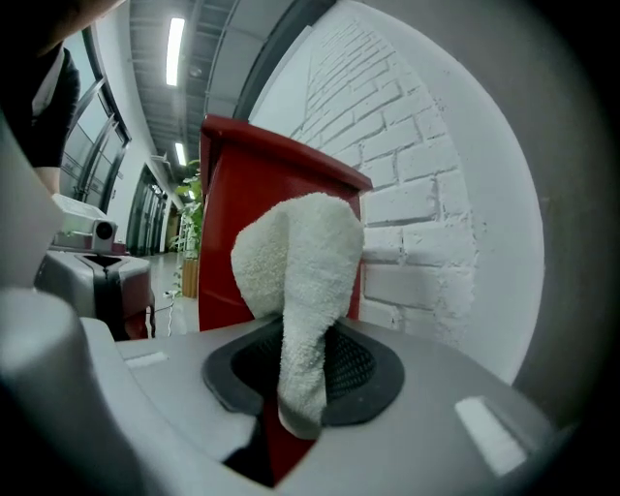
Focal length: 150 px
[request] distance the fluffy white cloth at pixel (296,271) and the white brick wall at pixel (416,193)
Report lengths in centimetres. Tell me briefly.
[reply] Around 20.4cm, point to point.
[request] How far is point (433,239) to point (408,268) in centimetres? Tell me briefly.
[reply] Around 5.5cm.
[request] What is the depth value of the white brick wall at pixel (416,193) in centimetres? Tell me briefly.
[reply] About 17.6cm from the camera.
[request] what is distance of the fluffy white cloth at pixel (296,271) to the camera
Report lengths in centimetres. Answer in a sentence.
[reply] It's roughly 8.7cm from the lens.
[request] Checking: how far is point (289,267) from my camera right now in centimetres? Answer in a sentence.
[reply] Point (289,267) sits about 9.0cm away.
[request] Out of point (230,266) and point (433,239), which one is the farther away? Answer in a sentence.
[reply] Point (433,239) sits farther back.
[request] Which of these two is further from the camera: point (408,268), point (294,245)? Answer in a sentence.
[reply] Point (408,268) is the more distant one.
